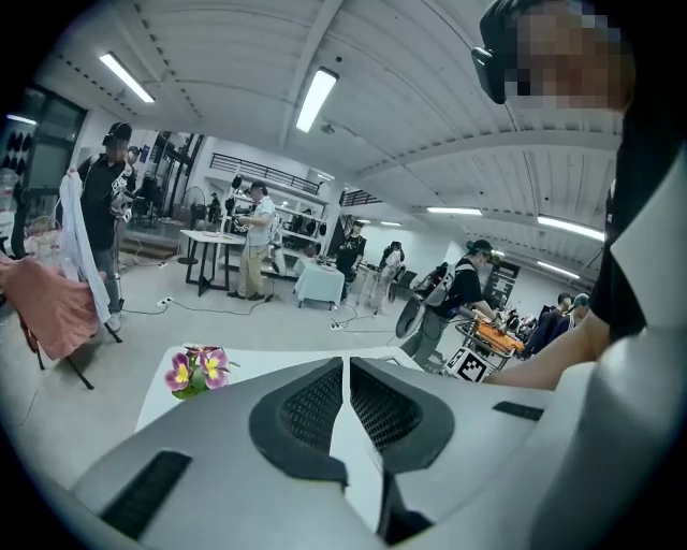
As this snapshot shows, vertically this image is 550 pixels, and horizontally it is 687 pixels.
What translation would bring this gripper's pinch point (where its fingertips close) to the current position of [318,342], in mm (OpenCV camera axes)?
(-296, 732, 1680)

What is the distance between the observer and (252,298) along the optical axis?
2155 millimetres

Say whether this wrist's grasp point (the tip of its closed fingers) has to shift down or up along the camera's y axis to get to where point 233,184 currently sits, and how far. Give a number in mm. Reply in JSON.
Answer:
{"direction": "up", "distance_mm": 1655}

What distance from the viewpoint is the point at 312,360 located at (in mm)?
454

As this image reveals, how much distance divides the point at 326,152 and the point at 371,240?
283.3cm

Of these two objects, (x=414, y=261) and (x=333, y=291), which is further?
(x=414, y=261)

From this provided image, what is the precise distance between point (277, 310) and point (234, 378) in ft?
6.436

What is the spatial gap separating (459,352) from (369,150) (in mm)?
3274

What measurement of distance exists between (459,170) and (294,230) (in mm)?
3164

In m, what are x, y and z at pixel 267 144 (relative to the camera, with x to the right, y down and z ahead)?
(-1.591, -2.766, 2.689)

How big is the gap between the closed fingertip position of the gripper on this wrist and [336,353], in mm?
459

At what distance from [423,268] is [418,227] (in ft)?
4.024

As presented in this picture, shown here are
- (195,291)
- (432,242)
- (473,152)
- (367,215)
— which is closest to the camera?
(473,152)

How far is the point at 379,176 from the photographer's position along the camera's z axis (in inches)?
131.40

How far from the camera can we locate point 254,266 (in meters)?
2.007

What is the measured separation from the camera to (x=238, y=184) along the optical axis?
2345 mm

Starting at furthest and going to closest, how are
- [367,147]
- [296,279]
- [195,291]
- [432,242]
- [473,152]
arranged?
[432,242] > [296,279] > [367,147] > [195,291] > [473,152]

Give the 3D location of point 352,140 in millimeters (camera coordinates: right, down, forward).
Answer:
(164, -2308, 2293)

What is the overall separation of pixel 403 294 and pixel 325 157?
162.86 inches

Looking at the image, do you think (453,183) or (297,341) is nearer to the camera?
(297,341)

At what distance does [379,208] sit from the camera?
466.3 centimetres

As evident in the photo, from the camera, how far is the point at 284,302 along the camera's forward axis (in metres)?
2.439

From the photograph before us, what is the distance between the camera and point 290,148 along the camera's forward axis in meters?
2.907

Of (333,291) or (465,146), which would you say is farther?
(333,291)

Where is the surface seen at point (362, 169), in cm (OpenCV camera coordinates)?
(44.2, -243.5, 331.9)

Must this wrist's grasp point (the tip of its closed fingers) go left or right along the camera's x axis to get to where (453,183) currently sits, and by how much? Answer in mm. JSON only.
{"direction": "right", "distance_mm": 2063}

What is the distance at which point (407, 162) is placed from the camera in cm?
222.4
